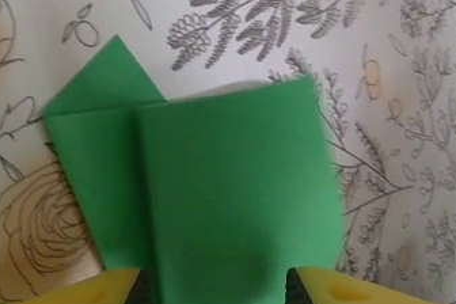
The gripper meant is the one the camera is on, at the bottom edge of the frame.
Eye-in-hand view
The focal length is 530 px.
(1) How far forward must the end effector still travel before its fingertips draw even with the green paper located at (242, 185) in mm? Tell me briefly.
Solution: 19 mm ahead.
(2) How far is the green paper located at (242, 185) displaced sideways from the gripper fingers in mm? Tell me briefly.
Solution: 5 mm to the right, approximately.
